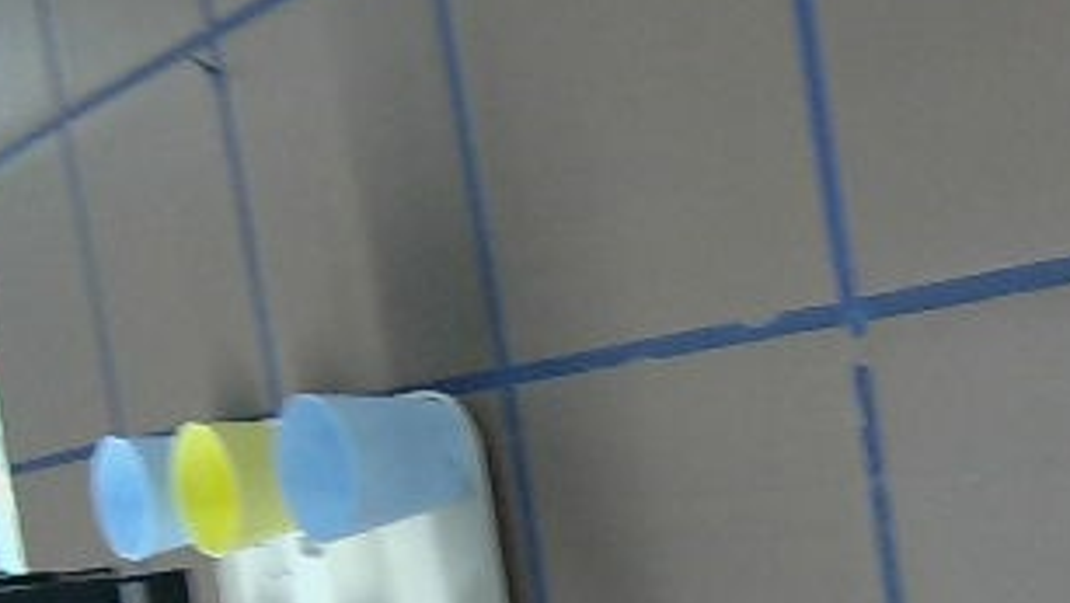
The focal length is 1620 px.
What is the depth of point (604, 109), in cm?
75.2
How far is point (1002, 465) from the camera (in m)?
0.619
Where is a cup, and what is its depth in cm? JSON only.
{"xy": [367, 465], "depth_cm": 81.3}
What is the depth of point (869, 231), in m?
0.649
